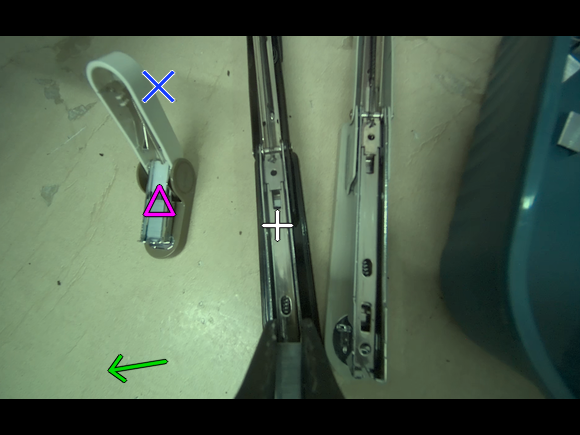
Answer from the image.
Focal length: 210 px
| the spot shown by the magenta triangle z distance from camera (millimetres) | 138 |
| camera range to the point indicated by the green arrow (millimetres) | 143 |
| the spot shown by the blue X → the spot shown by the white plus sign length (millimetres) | 163 |
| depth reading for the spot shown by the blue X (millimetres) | 178 |
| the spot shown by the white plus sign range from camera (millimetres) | 120 |
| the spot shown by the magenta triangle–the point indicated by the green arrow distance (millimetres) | 115 |
